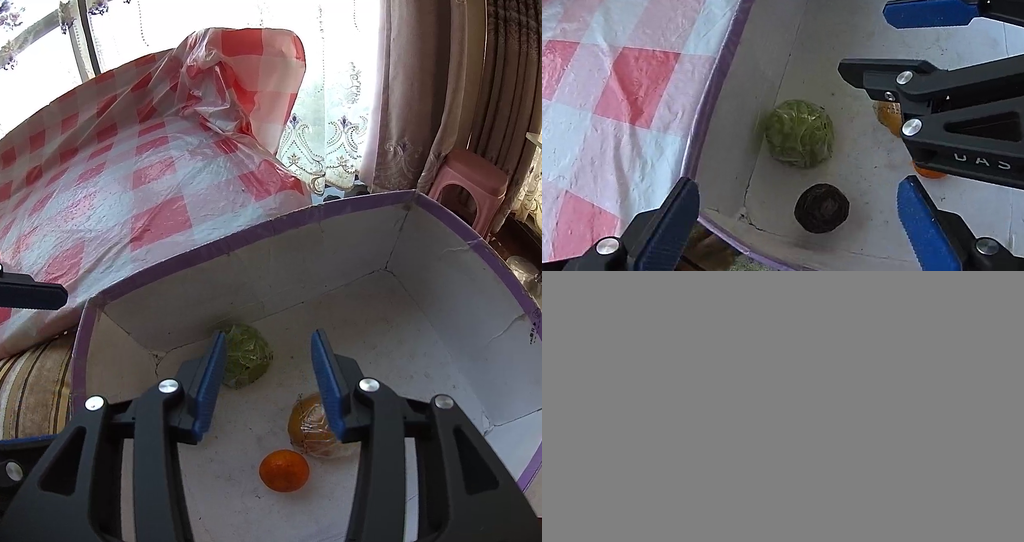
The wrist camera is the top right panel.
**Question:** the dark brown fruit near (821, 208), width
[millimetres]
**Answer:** roughly 41 millimeters

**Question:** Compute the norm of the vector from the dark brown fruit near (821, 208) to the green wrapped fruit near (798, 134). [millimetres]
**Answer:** roughly 61 millimeters

